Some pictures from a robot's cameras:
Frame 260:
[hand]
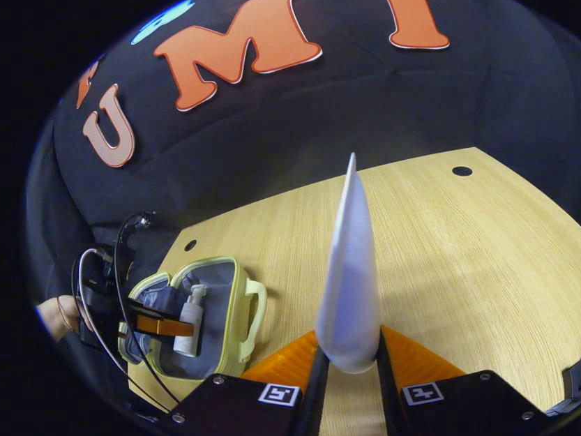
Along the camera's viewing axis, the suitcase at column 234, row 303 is 33 centimeters out.
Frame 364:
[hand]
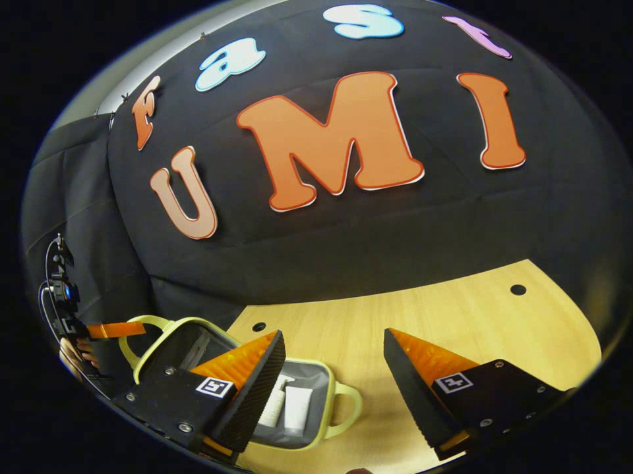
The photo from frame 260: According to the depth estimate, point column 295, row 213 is 58 centimeters from the camera.
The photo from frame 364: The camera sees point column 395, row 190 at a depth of 43 centimeters.
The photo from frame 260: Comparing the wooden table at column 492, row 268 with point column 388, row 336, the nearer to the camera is point column 388, row 336.
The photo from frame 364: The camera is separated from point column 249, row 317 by 73 centimeters.
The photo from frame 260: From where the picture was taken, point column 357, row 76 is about 39 centimeters away.
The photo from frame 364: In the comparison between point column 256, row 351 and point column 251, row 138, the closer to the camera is point column 256, row 351.
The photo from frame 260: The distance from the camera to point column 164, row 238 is 84 centimeters.
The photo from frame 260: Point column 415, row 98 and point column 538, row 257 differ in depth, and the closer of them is point column 538, row 257.
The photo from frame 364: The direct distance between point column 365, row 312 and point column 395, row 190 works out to 39 centimeters.
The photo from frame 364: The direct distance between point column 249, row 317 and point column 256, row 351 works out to 71 centimeters.
